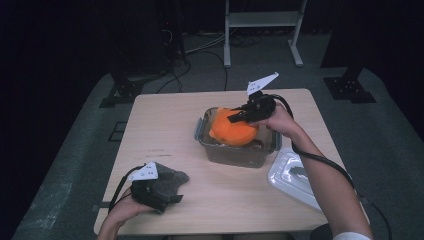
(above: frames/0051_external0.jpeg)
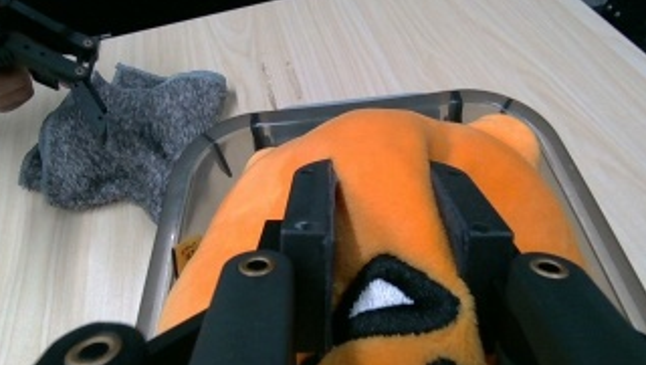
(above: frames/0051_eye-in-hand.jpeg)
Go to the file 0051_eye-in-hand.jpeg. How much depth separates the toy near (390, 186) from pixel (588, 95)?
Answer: 11 in.
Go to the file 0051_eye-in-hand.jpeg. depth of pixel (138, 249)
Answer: 13 in.
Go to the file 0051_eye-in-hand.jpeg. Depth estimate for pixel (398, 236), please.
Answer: 3 in.
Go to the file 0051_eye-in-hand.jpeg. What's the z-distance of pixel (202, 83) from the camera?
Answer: 15 in.
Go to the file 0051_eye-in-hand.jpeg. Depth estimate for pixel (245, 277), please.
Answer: 3 in.
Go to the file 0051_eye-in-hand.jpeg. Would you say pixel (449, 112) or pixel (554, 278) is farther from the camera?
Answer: Pixel (449, 112).
